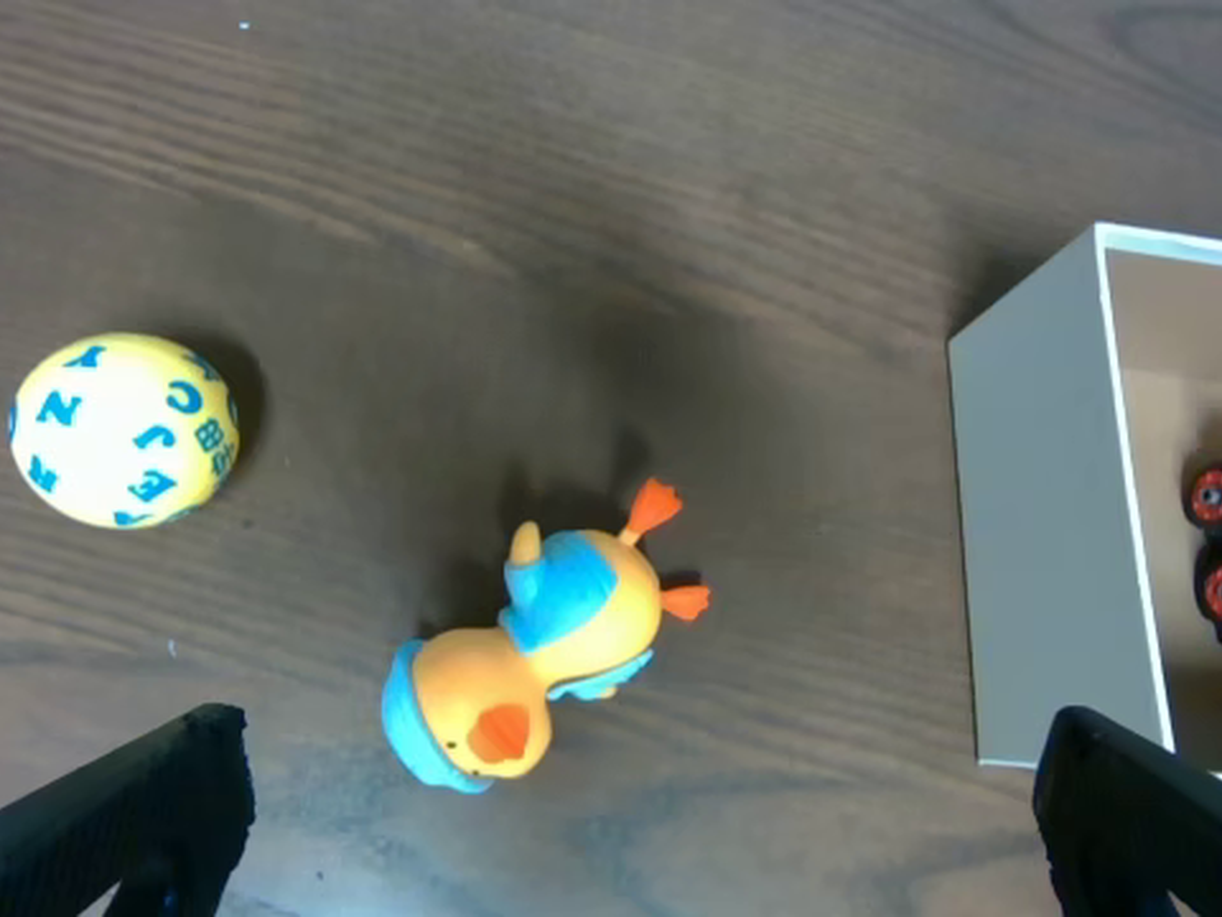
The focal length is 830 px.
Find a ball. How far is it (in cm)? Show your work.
Pixel: (126, 441)
Opposite edges: (123, 334), (123, 526)
Apparent size = 526 − 334 = 192 px
Real size ≈ 6.1 cm
Distance from the camera = focal length × real size / apparent size = 830 × 6.1 / 192 = 26.4 cm
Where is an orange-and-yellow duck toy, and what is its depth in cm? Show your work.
Pixel: (477, 678)
Opposite edges: (402, 762), (681, 504)
Apparent size = √((681 − 402)² + (762 − 504)²) = 380 px
Real size ≈ 12.4 cm
Distance from the camera = focal length × real size / apparent size = 830 × 12.4 / 380 = 27.1 cm
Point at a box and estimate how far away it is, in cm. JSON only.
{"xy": [1172, 342], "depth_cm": 36.6}
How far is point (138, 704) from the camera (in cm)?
28.2
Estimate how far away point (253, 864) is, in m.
0.275
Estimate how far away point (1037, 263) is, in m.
0.409
